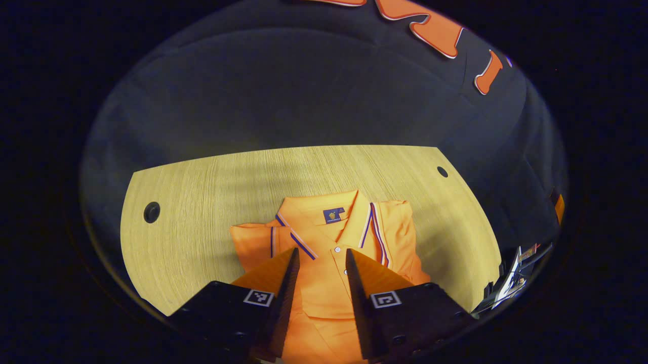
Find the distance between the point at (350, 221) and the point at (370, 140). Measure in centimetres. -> 28.5 centimetres
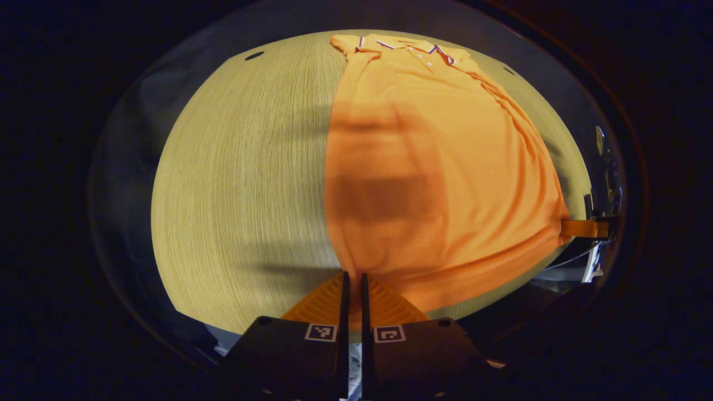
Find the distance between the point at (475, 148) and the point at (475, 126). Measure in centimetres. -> 4.0 centimetres
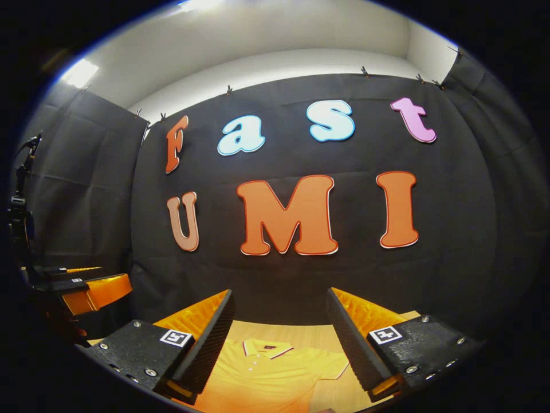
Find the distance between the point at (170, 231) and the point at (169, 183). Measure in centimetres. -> 25.8 centimetres
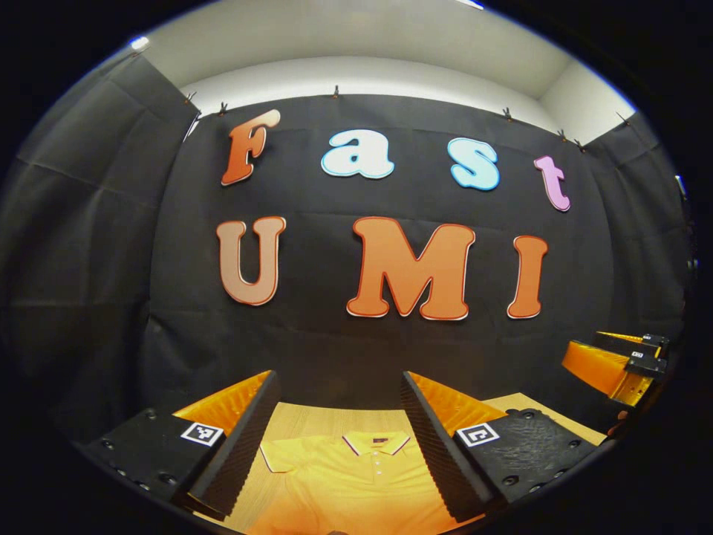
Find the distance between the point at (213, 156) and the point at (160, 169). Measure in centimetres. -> 25.8 centimetres
